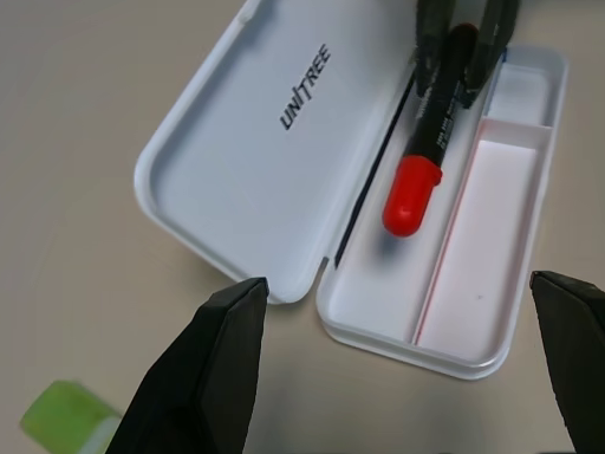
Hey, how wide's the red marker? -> 1.6 cm.
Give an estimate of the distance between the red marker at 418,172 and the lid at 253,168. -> 6.8 cm.
